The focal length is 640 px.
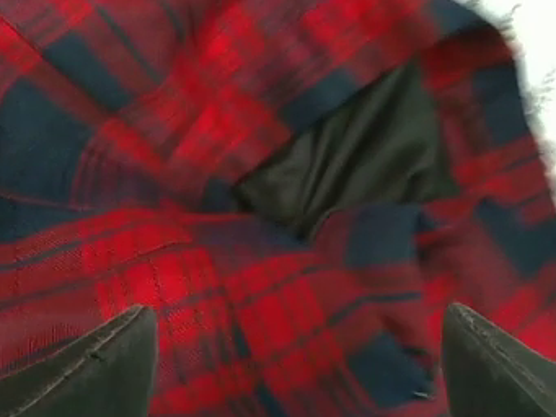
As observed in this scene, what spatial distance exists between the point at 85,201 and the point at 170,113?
52 millimetres

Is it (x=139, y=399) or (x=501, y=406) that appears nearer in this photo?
(x=501, y=406)

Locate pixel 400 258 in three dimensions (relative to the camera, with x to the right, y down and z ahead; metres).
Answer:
(0.041, 0.017, 0.210)

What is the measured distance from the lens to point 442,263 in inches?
9.91

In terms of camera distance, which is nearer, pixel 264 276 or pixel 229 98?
pixel 264 276

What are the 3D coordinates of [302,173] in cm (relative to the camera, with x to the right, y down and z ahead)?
(1.2, -1.6, 29.8)

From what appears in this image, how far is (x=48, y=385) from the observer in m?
0.095

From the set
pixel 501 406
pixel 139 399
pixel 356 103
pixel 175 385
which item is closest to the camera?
pixel 501 406

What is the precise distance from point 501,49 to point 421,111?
5.9 centimetres

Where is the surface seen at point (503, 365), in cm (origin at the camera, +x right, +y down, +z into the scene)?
(3.7, 2.6, 10.2)

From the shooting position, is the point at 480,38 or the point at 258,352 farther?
the point at 480,38

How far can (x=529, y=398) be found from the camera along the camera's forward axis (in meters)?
0.089

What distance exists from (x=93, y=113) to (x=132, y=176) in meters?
0.030

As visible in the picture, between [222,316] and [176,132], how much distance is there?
0.362 feet

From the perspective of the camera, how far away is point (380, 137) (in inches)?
11.26

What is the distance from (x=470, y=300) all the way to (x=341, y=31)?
12.2 cm

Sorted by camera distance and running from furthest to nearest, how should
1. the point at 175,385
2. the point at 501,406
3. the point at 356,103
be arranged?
the point at 356,103 → the point at 175,385 → the point at 501,406

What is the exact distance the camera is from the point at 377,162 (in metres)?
0.288

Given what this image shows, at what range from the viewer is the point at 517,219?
271mm

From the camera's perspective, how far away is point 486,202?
269 millimetres

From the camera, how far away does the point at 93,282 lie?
20.1 centimetres

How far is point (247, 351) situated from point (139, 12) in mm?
135

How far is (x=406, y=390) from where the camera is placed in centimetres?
18.9
